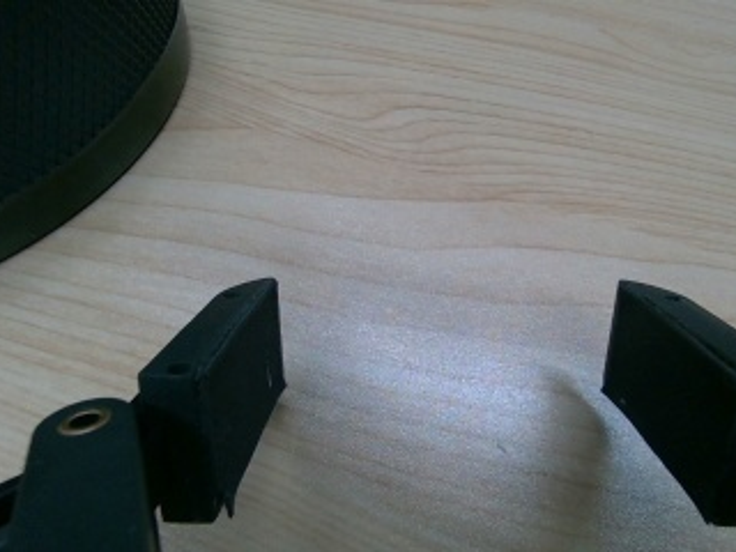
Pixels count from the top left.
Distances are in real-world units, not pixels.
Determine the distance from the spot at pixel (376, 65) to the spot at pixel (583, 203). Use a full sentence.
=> The distance of the spot at pixel (376, 65) from the spot at pixel (583, 203) is about 8.3cm.
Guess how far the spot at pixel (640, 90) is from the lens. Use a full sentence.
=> Looking through the camera, the spot at pixel (640, 90) is about 16.3cm away.
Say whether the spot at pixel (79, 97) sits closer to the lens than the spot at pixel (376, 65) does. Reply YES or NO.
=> YES.
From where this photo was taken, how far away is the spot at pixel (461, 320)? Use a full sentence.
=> The spot at pixel (461, 320) lies at roughly 11.7cm from the camera.
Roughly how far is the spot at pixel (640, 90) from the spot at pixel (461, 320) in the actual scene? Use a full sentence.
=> Measured point to point, the spot at pixel (640, 90) and the spot at pixel (461, 320) are 11.1cm apart.
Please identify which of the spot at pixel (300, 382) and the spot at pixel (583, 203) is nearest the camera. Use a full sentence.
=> Out of the spot at pixel (300, 382) and the spot at pixel (583, 203), closest to the camera is the spot at pixel (300, 382).
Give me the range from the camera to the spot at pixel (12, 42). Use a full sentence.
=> From the lens, the spot at pixel (12, 42) is about 10.7cm away.
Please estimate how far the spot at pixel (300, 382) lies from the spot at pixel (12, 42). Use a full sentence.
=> distance from the spot at pixel (300, 382) to the spot at pixel (12, 42) is roughly 9.2cm
